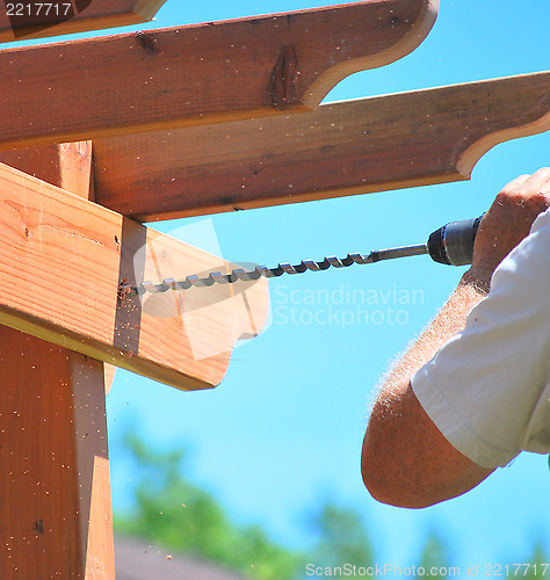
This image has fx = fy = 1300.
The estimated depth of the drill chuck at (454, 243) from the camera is 1.4 m.
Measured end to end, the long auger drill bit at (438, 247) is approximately 0.4 m.
